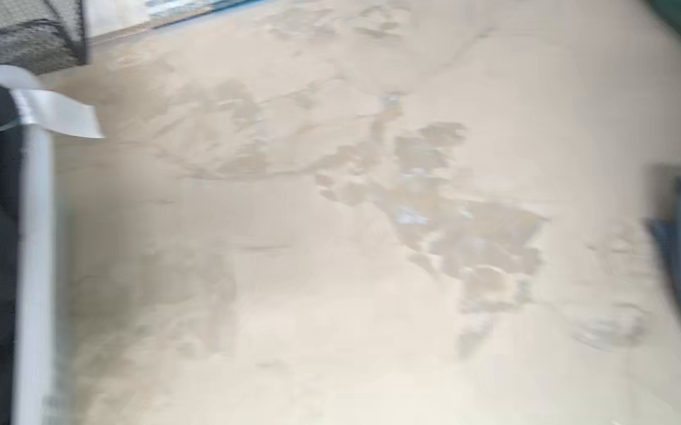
Q: Compare pixel (x=259, y=85) with pixel (x=356, y=347): which one is closer to the camera?
A: pixel (x=356, y=347)
Q: Does the camera see pixel (x=565, y=25) from a shorter distance than pixel (x=647, y=417)?
A: no
Q: Does pixel (x=624, y=33) appear deeper in the image than pixel (x=269, y=220)?
A: yes
